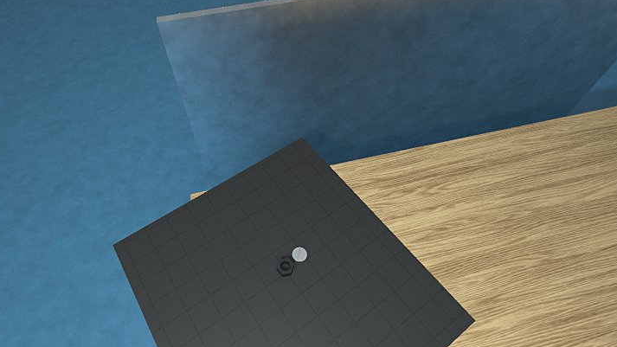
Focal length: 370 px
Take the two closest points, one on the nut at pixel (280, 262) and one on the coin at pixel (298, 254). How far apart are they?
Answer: ~9 mm.
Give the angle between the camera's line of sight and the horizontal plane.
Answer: ~57 degrees.
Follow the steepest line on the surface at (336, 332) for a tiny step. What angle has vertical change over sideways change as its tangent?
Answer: ~0 degrees.
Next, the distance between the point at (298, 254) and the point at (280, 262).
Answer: ~36 mm.
